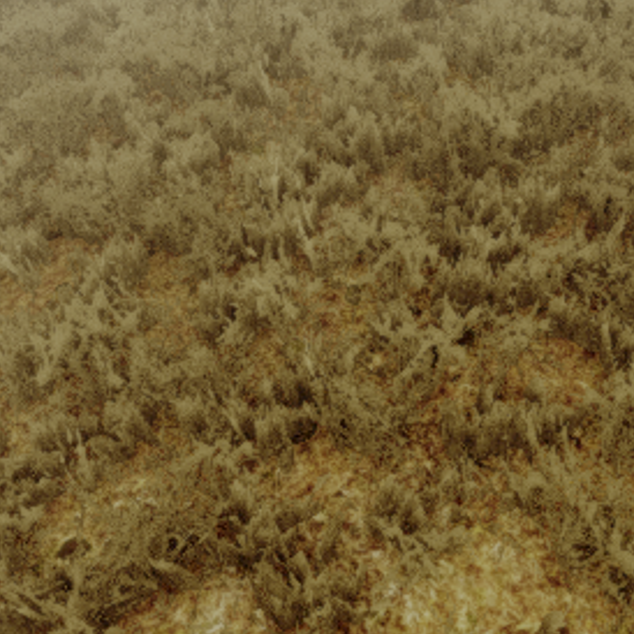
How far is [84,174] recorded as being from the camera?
472cm

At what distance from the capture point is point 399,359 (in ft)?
12.8

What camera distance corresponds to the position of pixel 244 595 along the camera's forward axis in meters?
3.39

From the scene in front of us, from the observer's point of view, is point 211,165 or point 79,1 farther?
point 79,1

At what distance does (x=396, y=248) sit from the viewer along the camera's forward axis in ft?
13.4

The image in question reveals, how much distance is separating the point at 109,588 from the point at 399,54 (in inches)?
189

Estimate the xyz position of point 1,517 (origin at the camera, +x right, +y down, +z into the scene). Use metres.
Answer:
(-1.39, 0.86, 3.21)

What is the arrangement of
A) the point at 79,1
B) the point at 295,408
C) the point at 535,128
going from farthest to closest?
the point at 79,1 > the point at 535,128 > the point at 295,408

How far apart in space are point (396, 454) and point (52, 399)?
173 centimetres

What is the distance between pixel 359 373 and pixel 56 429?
162cm

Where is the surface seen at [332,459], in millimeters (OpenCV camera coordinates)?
(58, 690, 3799)

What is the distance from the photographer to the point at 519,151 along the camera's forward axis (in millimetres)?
5123

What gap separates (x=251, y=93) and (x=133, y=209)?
5.17ft

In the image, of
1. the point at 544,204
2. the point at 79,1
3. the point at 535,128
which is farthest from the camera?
the point at 79,1

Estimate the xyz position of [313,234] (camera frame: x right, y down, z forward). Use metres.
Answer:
(-0.04, -0.56, 4.86)

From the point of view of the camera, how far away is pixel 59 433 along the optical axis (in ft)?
12.4

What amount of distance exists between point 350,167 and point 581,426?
86.9 inches

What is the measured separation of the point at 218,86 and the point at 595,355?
10.7 feet

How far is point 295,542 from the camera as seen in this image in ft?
11.3

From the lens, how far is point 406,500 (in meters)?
3.38

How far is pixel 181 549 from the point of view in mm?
3508

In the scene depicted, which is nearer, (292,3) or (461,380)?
(461,380)

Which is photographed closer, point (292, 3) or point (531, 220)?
point (531, 220)
